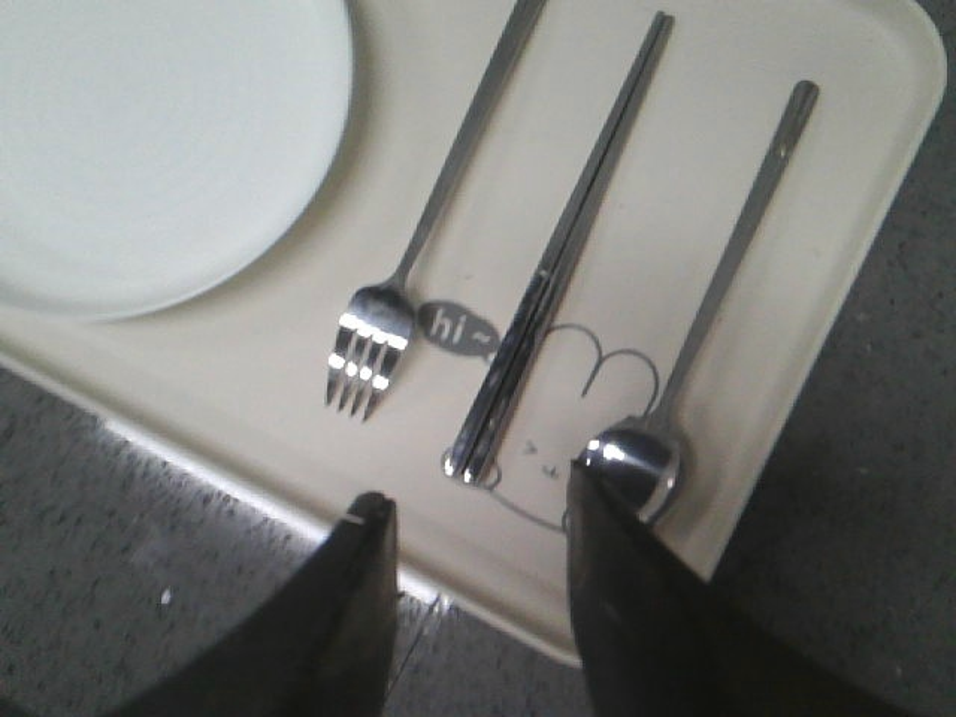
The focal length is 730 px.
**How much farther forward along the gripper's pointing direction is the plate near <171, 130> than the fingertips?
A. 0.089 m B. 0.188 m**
B

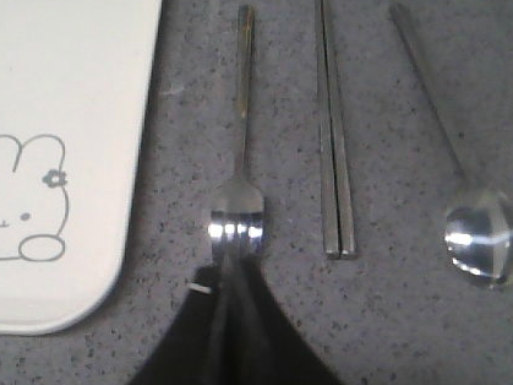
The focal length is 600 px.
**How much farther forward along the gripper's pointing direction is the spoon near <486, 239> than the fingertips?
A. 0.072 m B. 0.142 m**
B

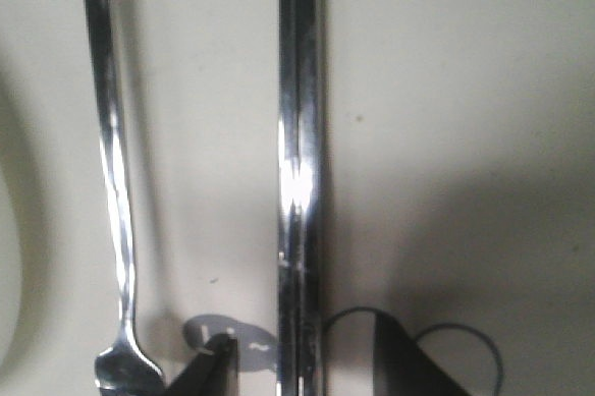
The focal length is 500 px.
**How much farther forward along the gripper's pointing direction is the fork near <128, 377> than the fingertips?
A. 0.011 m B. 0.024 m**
B

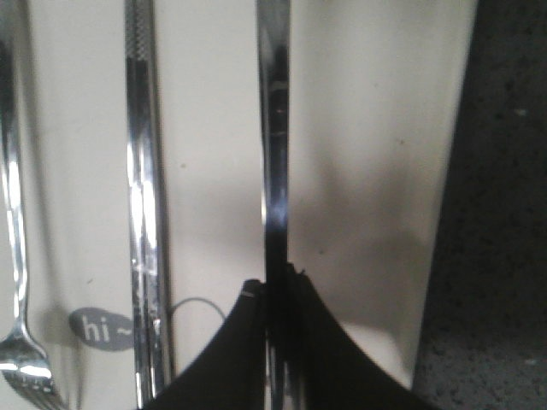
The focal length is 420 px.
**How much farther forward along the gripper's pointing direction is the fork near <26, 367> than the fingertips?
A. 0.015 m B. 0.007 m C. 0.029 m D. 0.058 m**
C

